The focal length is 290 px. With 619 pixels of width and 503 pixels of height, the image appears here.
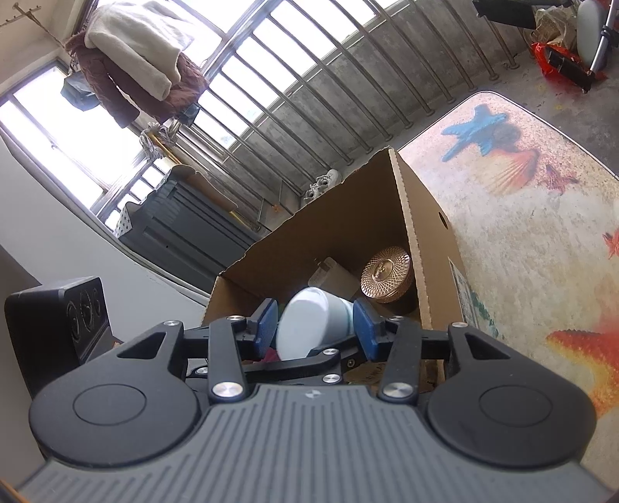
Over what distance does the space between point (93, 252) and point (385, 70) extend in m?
1.563

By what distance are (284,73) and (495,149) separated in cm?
142.7

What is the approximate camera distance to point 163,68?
946mm

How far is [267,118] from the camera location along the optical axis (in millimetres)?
1655

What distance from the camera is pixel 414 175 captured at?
256 millimetres

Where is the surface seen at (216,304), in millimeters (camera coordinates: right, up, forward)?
(-136, -92, 382)

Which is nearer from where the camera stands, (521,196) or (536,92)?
(521,196)

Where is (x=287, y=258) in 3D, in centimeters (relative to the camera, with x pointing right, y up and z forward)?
(-3.3, -2.5, 36.4)

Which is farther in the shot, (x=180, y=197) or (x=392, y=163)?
(x=180, y=197)

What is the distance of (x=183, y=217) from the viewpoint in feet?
4.006

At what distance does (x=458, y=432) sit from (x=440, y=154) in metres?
0.396

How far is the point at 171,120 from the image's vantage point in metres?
1.789

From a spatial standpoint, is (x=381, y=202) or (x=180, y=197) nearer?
(x=381, y=202)

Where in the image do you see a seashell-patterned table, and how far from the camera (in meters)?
(534, 240), 0.200 meters

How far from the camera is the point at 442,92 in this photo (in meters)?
1.304

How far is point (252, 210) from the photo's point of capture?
7.058 feet

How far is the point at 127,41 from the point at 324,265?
1.338m

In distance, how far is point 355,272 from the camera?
0.360 m
